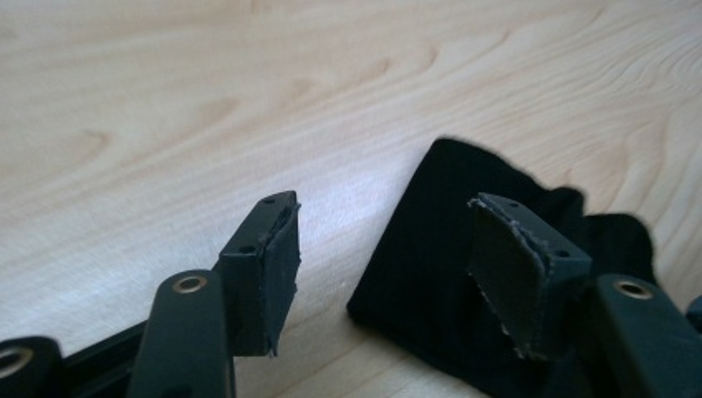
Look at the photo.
What is the distance between the camera and the surface at <235, 199>? Give it in cm. Approximately 13.1 cm.
What is the distance between the camera and the surface at <631, 138>? Give it in cm. Approximately 20.2 cm.
What is the distance between the camera and the surface at <413, 282>? Give it in cm. Approximately 11.3 cm.
What is the distance between the camera and the surface at <618, 100>? Give it in cm. Approximately 21.8 cm.
What is the distance between the camera and the surface at <444, 286>? Give it in cm. Approximately 11.4 cm.
What is the distance between the camera and the surface at <88, 277>? Give it in cm. Approximately 10.8 cm.
Checking: how far is the surface at <636, 168> from my camera right now? Give it in cm. It's roughly 19.1 cm from the lens.
Can you estimate how far the surface at <631, 138> is from the surface at <444, 286>? Give it in cm. Approximately 16.9 cm.
